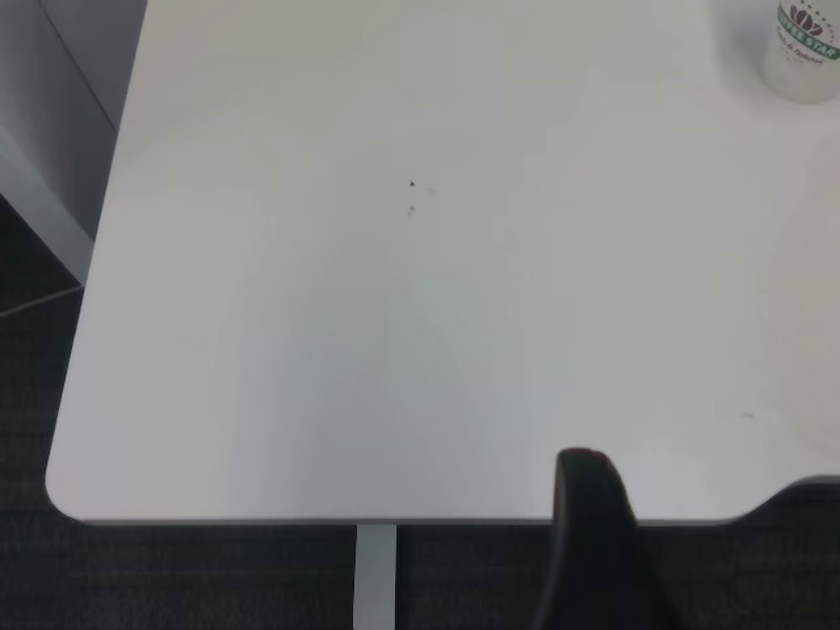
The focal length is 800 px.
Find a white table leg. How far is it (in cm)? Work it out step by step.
Pixel: (374, 593)
Endpoints: (355, 577), (395, 577)
Span in the image = 395 - 355 = 40 px
Actual span ≈ 6.5 cm
Depth = focal length * actual span / span in the image = 800 * 6.5 / 40 = 130.0 cm
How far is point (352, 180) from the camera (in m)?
0.587
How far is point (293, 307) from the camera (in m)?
0.545
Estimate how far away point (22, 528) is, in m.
1.352
